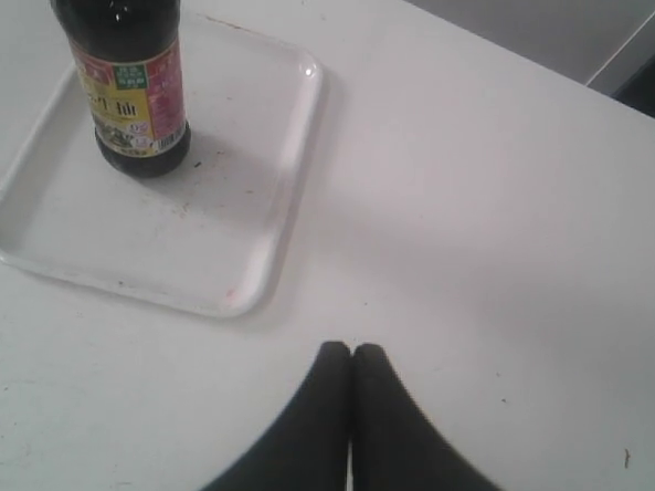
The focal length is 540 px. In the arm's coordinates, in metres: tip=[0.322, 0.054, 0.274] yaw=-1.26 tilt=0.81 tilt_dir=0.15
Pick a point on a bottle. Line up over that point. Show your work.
Bottle: pixel (124, 41)
Spot straight below the gripper: (269, 462)
Gap right in the image: about -0.103 m
Gap up in the image: about 0.200 m
Image right, in the arm's axes = (cos(yaw), sin(yaw)) = (cos(-1.26), sin(-1.26)) = (0.306, -0.952)
Image up, in the arm's axes = (-sin(yaw), cos(yaw)) = (0.952, 0.306)
Move = gap right * image right + gap up * image up = -0.103 * (0.306, -0.952) + 0.200 * (0.952, 0.306) = (0.159, 0.159) m
Goal = tip + move = (0.322, 0.054) + (0.159, 0.159) = (0.481, 0.213) m
Length of the move = sqrt(0.159^2 + 0.159^2) = 0.225 m
Already lined up (within 0.02 m)? 0.225 >= 0.02, so no
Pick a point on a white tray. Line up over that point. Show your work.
White tray: pixel (185, 240)
Spot straight below the gripper: (269, 462)
Gap right in the image: about -0.076 m
Gap up in the image: about 0.155 m
Image right, in the arm's axes = (cos(yaw), sin(yaw)) = (cos(-1.26), sin(-1.26)) = (0.306, -0.952)
Image up, in the arm's axes = (-sin(yaw), cos(yaw)) = (0.952, 0.306)
Move = gap right * image right + gap up * image up = -0.076 * (0.306, -0.952) + 0.155 * (0.952, 0.306) = (0.124, 0.120) m
Goal = tip + move = (0.322, 0.054) + (0.124, 0.120) = (0.446, 0.174) m
Length of the move = sqrt(0.124^2 + 0.120^2) = 0.173 m
Already lined up (within 0.02 m)? 0.173 >= 0.02, so no
